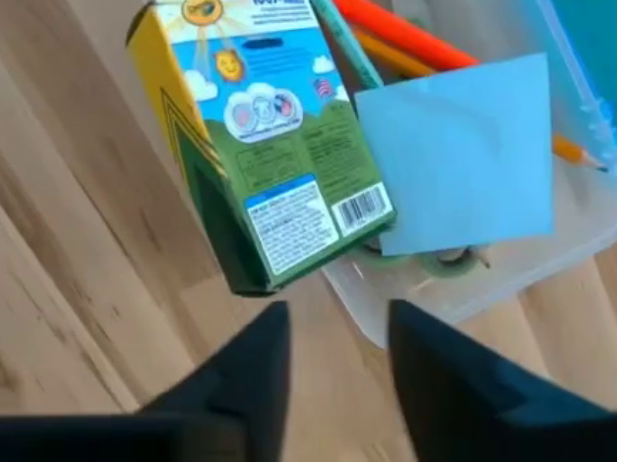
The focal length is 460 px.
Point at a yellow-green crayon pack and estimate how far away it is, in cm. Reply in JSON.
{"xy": [263, 140], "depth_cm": 15.6}
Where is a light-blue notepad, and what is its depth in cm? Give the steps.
Pixel: (462, 152)
Opposite edges: (450, 71), (478, 244)
Span in pixels = sqrt((478 - 450)**2 + (244 - 71)**2) = 175 px
Real span ~ 7.0 cm
Distance = focal length * real span / span in pixels = 460 * 7.0 / 175 = 18.4 cm
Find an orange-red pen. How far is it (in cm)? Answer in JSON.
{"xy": [391, 34], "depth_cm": 19.9}
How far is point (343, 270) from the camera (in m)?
0.245
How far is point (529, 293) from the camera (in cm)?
24.9
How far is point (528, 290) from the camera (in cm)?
24.8
